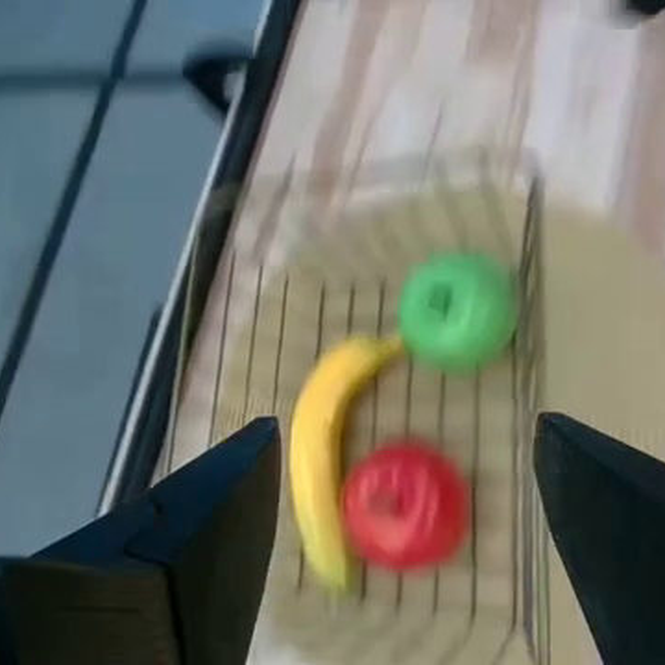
Aligning the claw with the banana in the gripper frame takes 0.030 m to the left and 0.161 m down.
The red apple seen at x=401, y=503 sits 0.256 m from the gripper's fingertips.
The approach-axis offset between the TCP and the banana is 0.266 m.
The left/right gap between the gripper fingers and the green apple seen at x=457, y=309 measures 0.055 m to the right.
The forward offset of the green apple seen at x=457, y=309 from the gripper's fingertips along the tool axis is 0.261 m.
